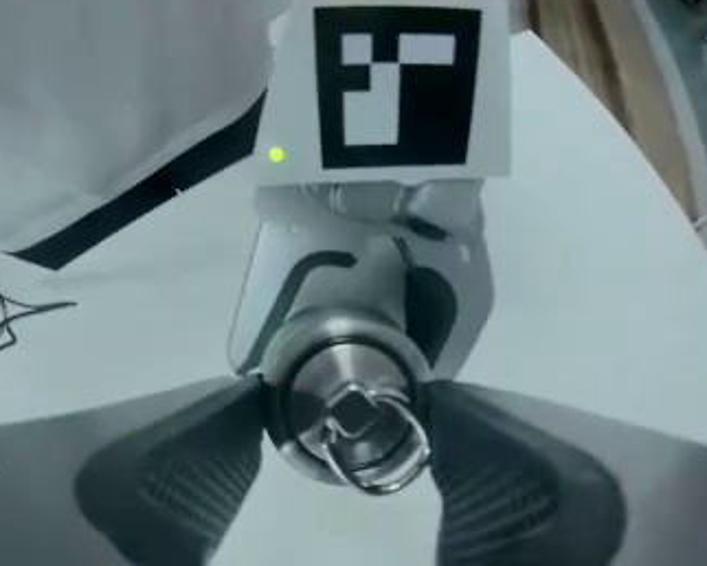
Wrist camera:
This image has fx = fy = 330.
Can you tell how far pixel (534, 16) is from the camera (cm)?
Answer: Roughly 119.7 cm.
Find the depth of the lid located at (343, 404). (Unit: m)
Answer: Somewhere near 0.097 m.
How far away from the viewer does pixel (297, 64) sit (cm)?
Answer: 8.4 cm from the camera.
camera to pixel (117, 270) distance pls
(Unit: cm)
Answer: Its depth is about 23.8 cm.
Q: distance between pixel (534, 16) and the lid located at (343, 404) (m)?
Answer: Estimated: 1.981 m.
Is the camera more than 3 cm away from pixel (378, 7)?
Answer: yes
